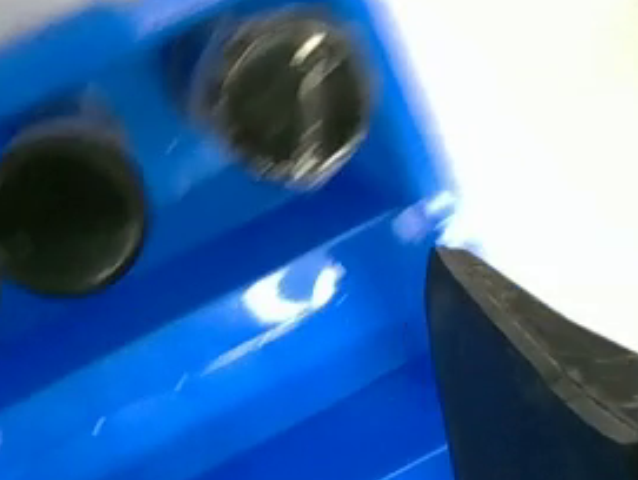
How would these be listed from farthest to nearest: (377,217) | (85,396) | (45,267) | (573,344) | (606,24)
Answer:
(606,24)
(85,396)
(377,217)
(45,267)
(573,344)

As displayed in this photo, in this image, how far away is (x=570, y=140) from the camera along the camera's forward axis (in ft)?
1.246

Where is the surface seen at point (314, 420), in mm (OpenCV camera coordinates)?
(-3, 70, 368)

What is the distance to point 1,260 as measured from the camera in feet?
0.723

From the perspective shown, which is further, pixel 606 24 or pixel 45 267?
pixel 606 24

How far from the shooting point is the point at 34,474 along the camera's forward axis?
13.60 inches

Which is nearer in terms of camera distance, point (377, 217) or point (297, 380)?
point (377, 217)

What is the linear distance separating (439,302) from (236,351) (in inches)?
8.62

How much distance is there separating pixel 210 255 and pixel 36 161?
4.90 inches

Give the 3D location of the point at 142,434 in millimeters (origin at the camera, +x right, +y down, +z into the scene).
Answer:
(-67, 73, 354)

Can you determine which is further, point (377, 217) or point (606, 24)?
point (606, 24)

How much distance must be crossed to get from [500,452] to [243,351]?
0.827ft

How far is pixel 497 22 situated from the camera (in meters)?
0.359

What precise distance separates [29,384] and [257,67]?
0.509 feet

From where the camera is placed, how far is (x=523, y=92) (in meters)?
0.369

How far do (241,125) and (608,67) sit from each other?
0.206 meters

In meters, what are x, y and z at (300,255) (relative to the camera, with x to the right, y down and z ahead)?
(-0.007, 0.005, 0.312)

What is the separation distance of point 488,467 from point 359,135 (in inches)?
5.19

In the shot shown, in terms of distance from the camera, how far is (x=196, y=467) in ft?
1.190

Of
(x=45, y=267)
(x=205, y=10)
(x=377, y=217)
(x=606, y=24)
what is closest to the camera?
(x=45, y=267)

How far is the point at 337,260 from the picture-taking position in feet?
1.174

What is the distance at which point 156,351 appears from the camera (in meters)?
0.347

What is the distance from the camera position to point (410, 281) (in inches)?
12.05
